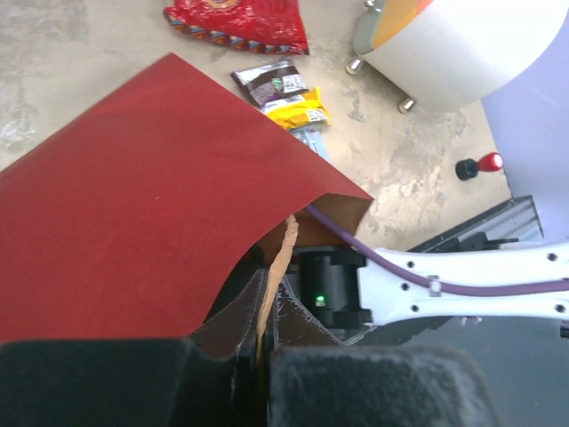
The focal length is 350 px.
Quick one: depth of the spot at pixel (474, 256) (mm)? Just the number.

257

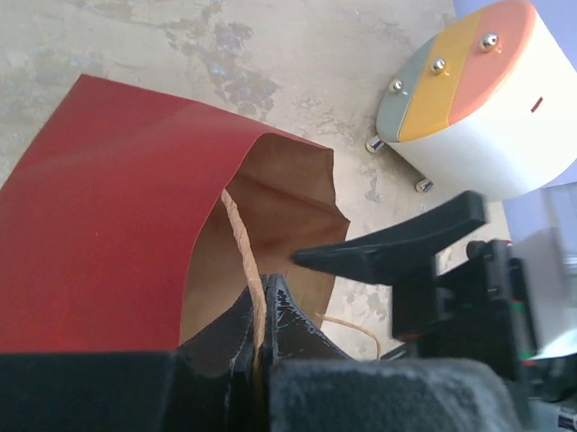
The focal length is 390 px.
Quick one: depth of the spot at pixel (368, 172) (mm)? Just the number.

629

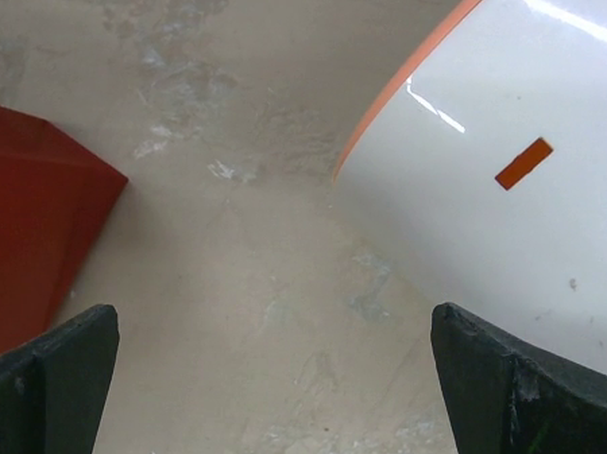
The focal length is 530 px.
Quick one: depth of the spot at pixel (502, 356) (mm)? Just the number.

103

